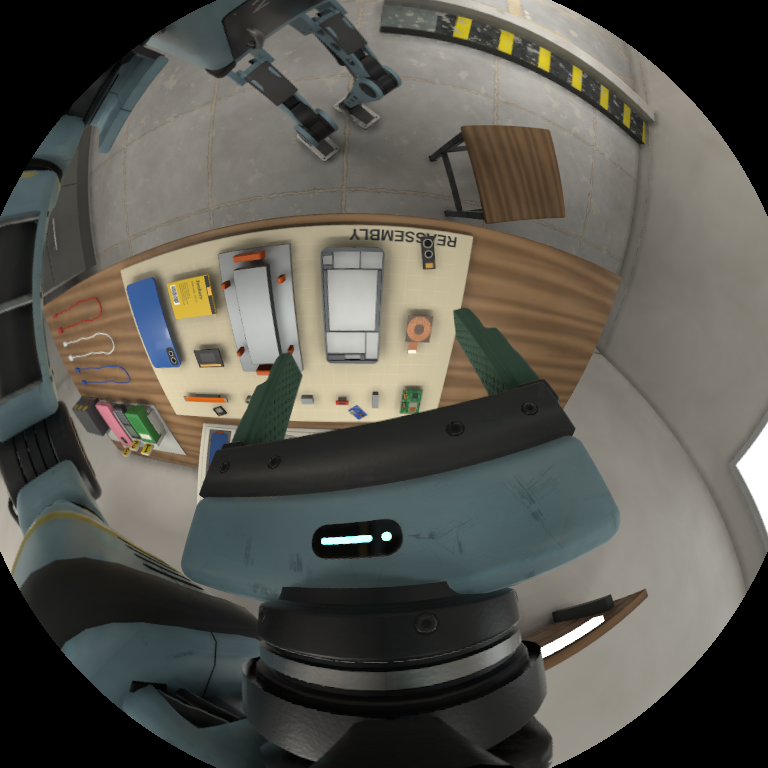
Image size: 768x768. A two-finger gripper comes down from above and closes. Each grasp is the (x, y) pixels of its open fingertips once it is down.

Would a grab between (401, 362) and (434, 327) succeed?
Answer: No

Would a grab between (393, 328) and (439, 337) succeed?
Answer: Yes

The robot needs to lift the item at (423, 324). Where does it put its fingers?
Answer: [[397, 330], [435, 332]]

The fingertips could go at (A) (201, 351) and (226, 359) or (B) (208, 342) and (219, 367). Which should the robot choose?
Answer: B

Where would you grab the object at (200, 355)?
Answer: [[206, 341], [215, 368]]

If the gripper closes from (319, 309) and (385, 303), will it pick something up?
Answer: Yes

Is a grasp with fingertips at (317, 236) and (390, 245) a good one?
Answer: No

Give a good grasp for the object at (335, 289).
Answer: [[319, 306], [386, 306]]

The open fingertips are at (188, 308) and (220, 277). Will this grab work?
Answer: No

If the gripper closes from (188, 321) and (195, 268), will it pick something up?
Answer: Yes

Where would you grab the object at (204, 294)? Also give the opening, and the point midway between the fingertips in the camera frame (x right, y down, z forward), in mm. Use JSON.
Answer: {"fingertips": [[189, 269], [200, 320]], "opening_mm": 81, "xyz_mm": [-277, -129, 280]}

